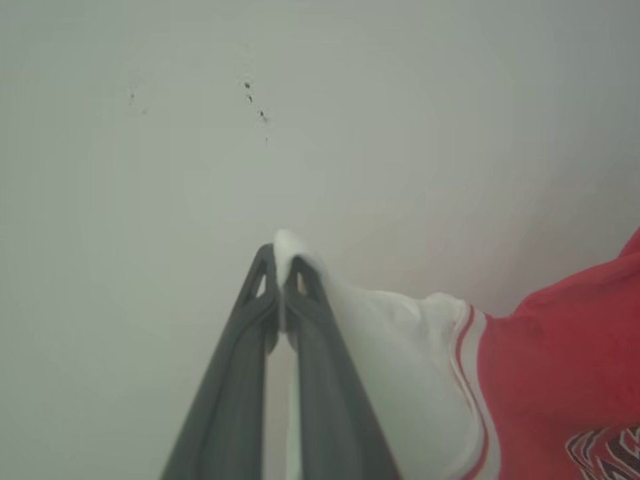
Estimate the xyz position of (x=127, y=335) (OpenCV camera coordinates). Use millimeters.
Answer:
(-219, 109, 357)

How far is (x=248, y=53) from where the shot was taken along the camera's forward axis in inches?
13.36

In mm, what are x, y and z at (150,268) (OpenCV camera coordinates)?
(-190, 32, 353)

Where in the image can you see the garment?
(572, 353)

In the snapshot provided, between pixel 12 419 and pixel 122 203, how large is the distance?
272 mm

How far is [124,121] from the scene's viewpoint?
12.66 inches

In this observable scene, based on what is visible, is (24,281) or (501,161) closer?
(24,281)

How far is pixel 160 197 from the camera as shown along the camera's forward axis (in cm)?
34.0

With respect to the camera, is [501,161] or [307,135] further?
[501,161]

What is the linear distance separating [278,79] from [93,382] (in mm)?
403

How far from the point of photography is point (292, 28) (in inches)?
13.67

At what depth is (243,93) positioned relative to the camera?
1.134 feet

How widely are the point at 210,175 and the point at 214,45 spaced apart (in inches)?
5.46

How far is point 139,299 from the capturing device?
1.165 feet

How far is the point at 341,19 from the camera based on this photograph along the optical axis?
35.8cm

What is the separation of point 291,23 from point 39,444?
560 millimetres

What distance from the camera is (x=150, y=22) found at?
317 millimetres
